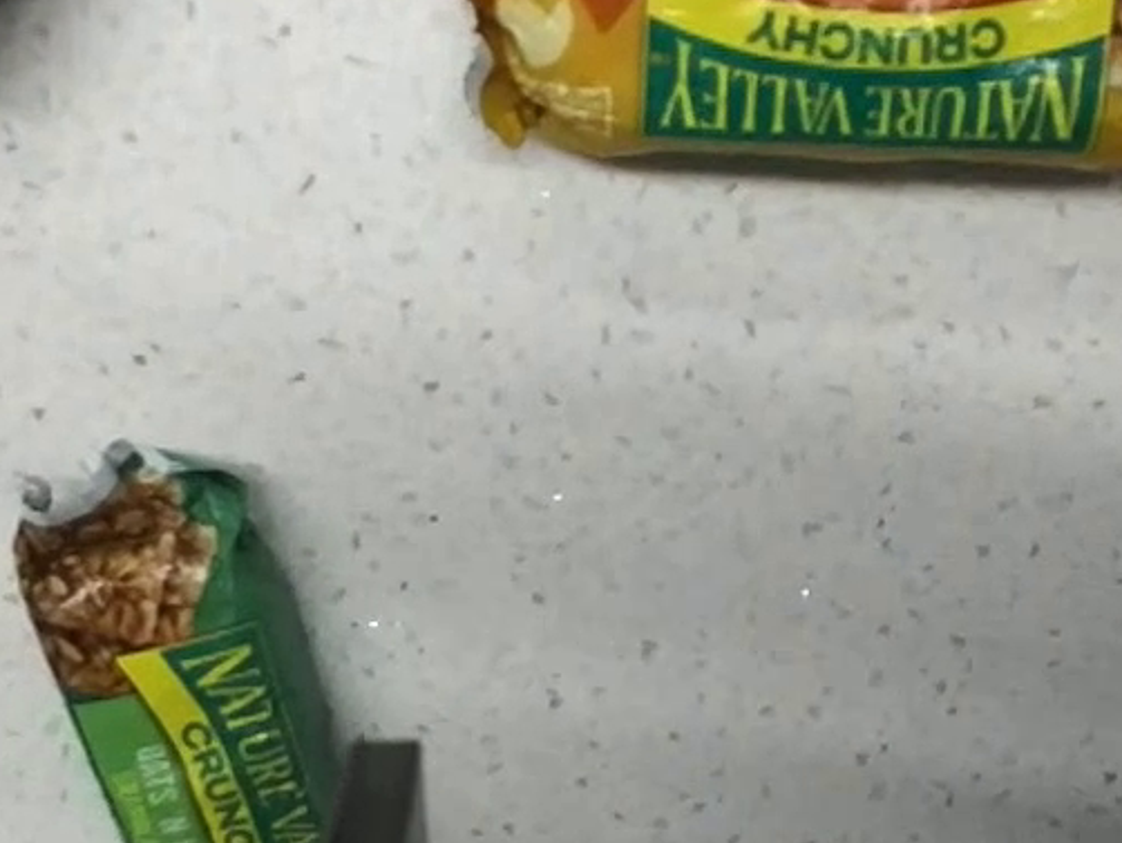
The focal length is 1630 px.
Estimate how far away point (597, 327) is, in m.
0.28
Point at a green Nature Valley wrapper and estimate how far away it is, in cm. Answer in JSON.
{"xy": [150, 580], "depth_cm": 27.5}
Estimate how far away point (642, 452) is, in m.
0.29
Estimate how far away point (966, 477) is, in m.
0.28
